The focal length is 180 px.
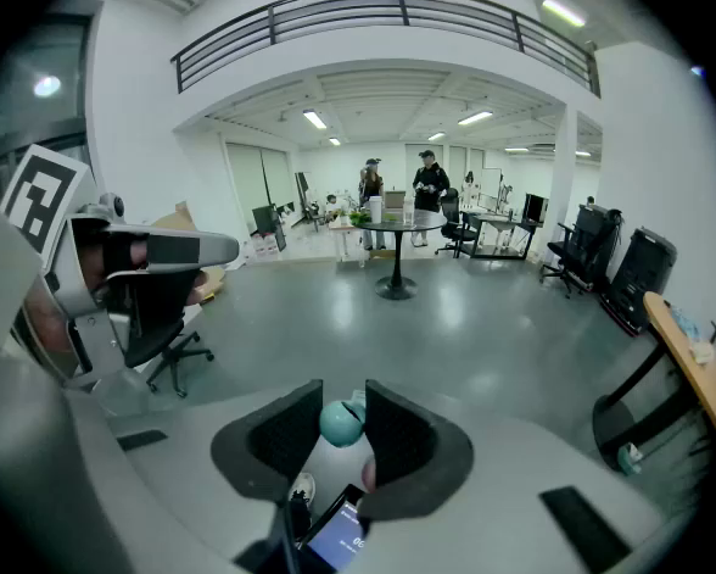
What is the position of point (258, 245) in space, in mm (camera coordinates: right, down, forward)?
(-1922, -807, 3253)

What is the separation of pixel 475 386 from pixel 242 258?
3.790 meters

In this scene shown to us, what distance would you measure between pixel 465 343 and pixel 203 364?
201.2 centimetres

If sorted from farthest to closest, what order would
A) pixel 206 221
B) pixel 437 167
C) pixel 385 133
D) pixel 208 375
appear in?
1. pixel 385 133
2. pixel 437 167
3. pixel 206 221
4. pixel 208 375

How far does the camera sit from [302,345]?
131.8 cm

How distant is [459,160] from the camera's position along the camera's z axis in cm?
503.8

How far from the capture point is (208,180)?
216.0cm

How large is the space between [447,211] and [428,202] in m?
0.385

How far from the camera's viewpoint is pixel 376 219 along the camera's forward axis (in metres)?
1.346

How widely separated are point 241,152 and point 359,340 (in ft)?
12.997

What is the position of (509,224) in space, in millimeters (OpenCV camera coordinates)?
(2147, -874, 2119)

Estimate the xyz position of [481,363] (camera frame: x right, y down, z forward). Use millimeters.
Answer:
(835, 516, 1062)

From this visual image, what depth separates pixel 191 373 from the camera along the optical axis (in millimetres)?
1028

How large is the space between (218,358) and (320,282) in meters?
1.350

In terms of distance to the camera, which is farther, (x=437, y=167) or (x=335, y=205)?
(x=335, y=205)

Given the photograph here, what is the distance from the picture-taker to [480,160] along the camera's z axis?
4.867 metres

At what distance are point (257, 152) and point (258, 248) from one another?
2.131 meters

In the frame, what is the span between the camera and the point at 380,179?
2.860m

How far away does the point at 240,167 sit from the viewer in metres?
2.748

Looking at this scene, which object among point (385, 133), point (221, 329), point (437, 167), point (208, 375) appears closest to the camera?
point (208, 375)

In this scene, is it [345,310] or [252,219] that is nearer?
[345,310]

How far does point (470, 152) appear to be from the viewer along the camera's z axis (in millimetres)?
4798
